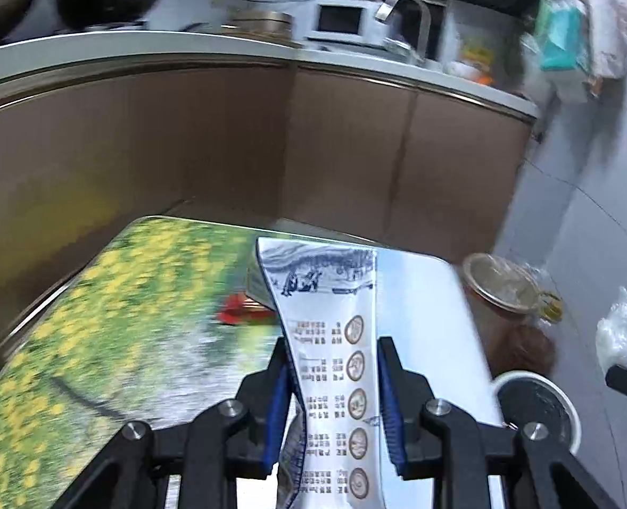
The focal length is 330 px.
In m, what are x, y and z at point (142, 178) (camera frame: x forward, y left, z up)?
(0.573, 0.340, 0.149)

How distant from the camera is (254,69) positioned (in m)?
0.83

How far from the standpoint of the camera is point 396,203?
1.22 m

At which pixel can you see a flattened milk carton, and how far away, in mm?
[335, 413], 97 mm

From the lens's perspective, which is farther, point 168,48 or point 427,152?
point 427,152

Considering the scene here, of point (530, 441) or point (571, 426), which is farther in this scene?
point (571, 426)

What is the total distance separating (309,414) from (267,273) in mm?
51

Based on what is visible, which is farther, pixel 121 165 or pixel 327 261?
pixel 121 165

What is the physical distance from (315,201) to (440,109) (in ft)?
2.01

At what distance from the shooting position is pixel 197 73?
61.1 centimetres

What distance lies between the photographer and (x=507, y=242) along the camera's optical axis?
1.03 m

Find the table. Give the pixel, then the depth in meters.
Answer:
(74,360), 0.290 meters

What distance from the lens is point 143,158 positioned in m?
0.56

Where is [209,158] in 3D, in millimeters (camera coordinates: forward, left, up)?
(786, 267, 246)

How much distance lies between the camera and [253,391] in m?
0.09

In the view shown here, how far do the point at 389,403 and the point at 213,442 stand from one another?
51 mm

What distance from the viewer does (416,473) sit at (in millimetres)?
64

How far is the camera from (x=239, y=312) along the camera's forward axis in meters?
0.38

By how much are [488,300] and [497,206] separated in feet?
1.59
